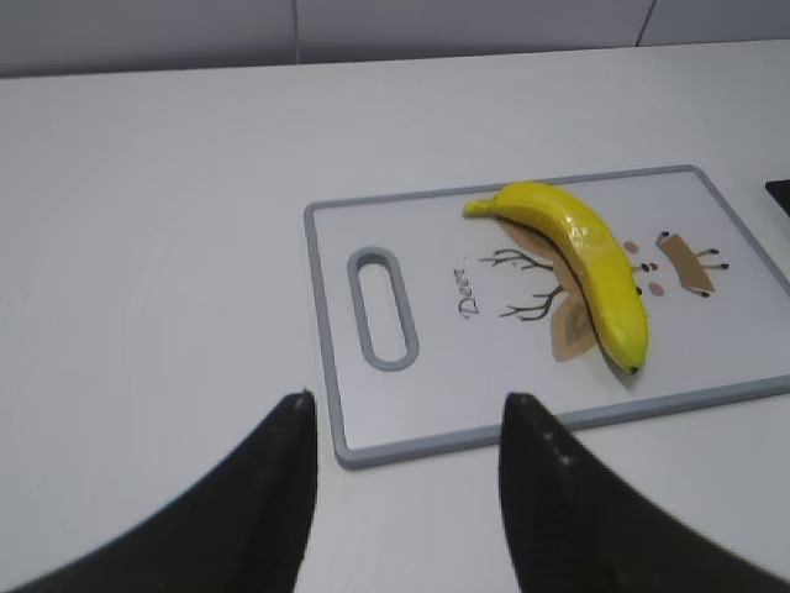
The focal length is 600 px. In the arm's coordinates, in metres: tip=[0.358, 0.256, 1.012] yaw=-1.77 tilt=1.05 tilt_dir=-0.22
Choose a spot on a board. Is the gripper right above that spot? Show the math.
Board: at (484, 308)
Spot straight below the gripper: below the image
Offset right in the image ≈ 0.068 m
Offset up in the image ≈ 0.216 m
Image right, in the arm's axes = (cos(yaw), sin(yaw)) = (cos(-1.77), sin(-1.77)) = (-0.198, -0.980)
Image up, in the arm's axes = (-sin(yaw), cos(yaw)) = (0.980, -0.198)
Move = offset right × image right + offset up × image up = 0.068 × (-0.198, -0.980) + 0.216 × (0.980, -0.198) = (0.198, -0.109) m
Goal = tip + move = (0.358, 0.256) + (0.198, -0.109) = (0.556, 0.147) m
Distance to move = √(0.198² + (-0.109)²) = 0.226 m
Lined up (within 0.02 m)? 0.226 ≥ 0.02, so no
